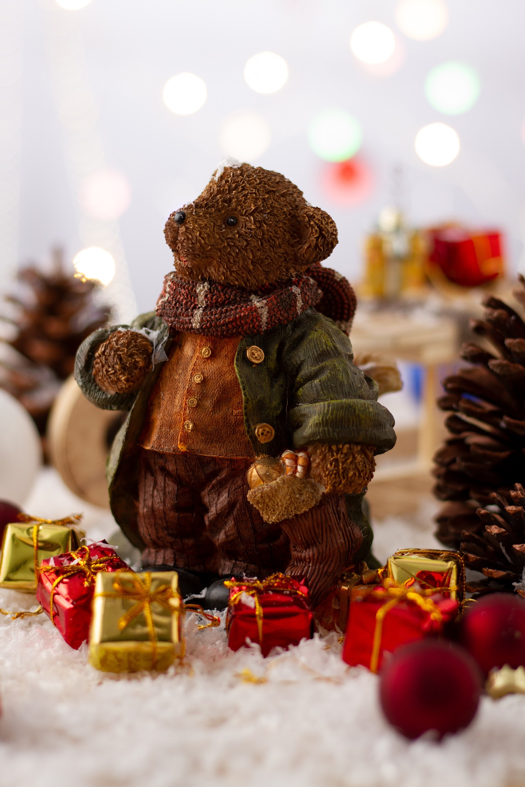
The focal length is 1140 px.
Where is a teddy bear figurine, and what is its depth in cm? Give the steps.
Position in the image: (241, 396)
Edge pixels: (226, 597), (241, 166)
Size in the image = sqrt((241 - 226)^2 + (597 - 166)^2) = 431 px
Physical size ≈ 14.6 cm
Distance = focal length * physical size / size in the image = 1140 * 14.6 / 431 = 38.6 cm
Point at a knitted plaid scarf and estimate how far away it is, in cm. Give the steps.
Position in the image: (251, 306)
Edge pixels: (157, 311), (353, 297)
Size in the image = sqrt((353 - 157)^2 + (311 - 297)^2) = 196 px
Physical size ≈ 6.7 cm
Distance = focal length * physical size / size in the image = 1140 * 6.7 / 196 = 39.0 cm
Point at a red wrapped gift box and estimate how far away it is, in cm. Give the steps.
Position in the image: (391, 622)
Edge pixels: (345, 640), (452, 599)
Size in the image = sqrt((452 - 345)^2 + (640 - 599)^2) = 115 px
Physical size ≈ 3.5 cm
Distance = focal length * physical size / size in the image = 1140 * 3.5 / 115 = 34.7 cm
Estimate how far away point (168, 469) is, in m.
0.40
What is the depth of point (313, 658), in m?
0.35
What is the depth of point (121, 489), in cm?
41.6
